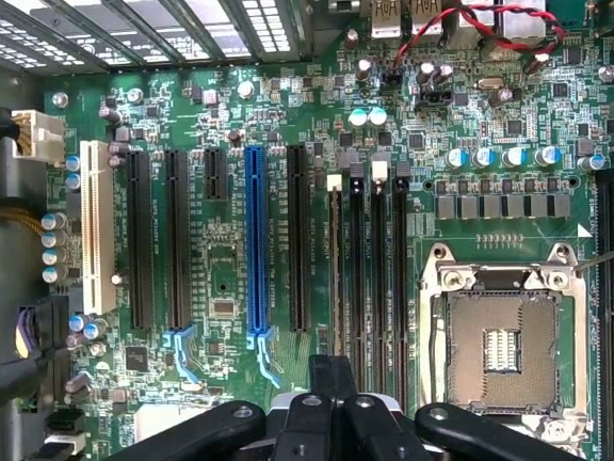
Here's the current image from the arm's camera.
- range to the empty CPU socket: 20.1 cm.
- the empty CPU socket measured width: 4.9 cm.
